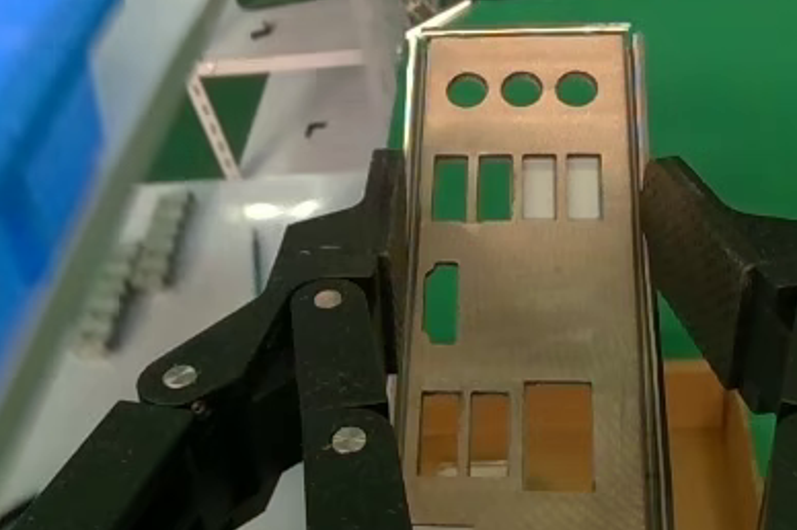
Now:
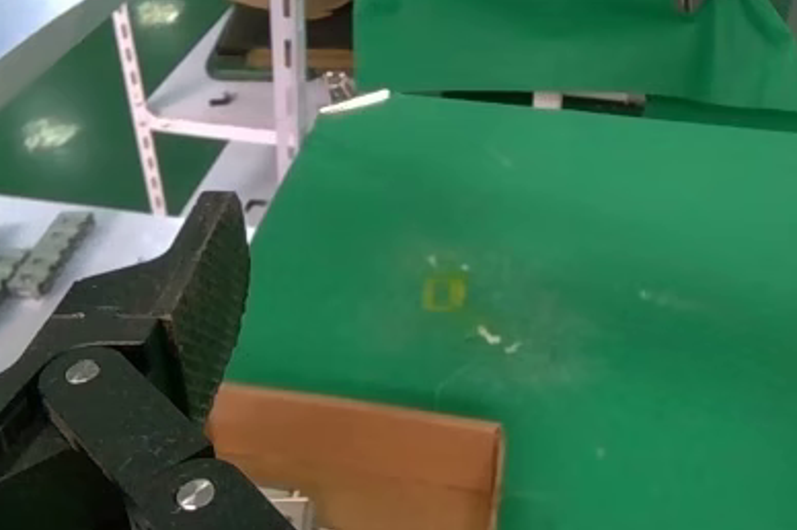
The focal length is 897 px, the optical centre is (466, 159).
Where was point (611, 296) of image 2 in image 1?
[779, 185]
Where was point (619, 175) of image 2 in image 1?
[746, 46]
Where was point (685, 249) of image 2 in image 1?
out of view
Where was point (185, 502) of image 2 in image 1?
on the gripper
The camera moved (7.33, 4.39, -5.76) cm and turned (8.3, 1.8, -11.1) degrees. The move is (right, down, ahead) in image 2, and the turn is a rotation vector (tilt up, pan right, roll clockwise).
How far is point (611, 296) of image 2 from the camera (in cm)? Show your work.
Match in image 1: (779, 185)
Lens distortion: small
Corrected for the turn = (779, 185) rotated by (-8.3, -1.8, 11.1) degrees = (730, 373)
Shift in x = 730 - 611 = 119 px
Pixels from centre = 730 - 466 = 264 px
Depth = (focal length · move right - pixels from centre · move ahead) / shift = (897 · 7.33 - 264 · (-5.76)) / 119 = (6575.01 - (-1520.64)) / 119 = 8095.65 / 119 = 68.0 cm
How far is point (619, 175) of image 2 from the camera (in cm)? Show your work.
Match in image 1: (746, 46)
Lens distortion: small
Corrected for the turn = (746, 46) rotated by (-8.3, -1.8, 11.1) degrees = (718, 229)
Shift in x = 718 - 619 = 99 px
Pixels from centre = 718 - 466 = 252 px
Depth = (focal length · move right - pixels from centre · move ahead) / shift = (897 · 7.33 - 252 · (-5.76)) / 99 = (6575.01 - (-1451.52)) / 99 = 8026.53 / 99 = 81.1 cm
